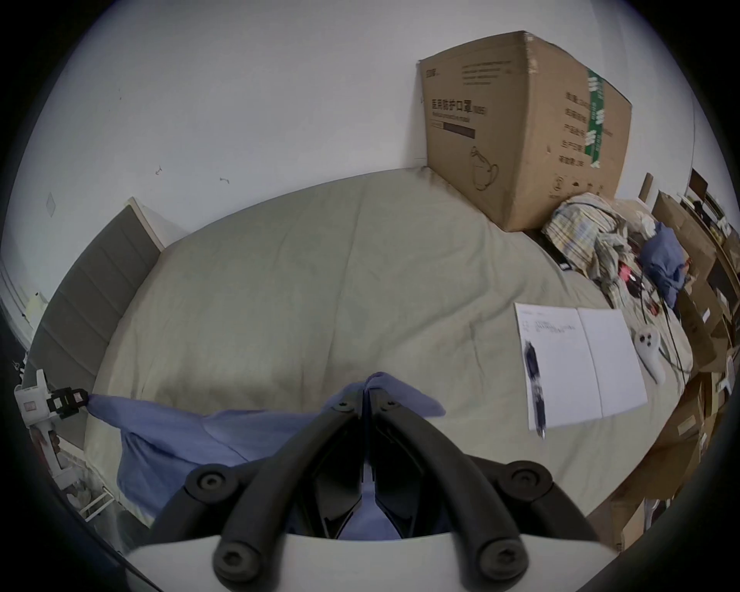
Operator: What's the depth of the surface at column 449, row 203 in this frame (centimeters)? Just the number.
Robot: 59.1
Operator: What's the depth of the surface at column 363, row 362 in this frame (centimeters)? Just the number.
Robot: 31.0
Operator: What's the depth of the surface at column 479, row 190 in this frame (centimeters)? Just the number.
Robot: 54.0
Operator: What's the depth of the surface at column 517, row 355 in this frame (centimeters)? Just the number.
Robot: 27.6
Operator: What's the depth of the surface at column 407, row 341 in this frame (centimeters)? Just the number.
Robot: 32.4
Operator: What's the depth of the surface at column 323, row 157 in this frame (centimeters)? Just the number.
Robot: 79.9
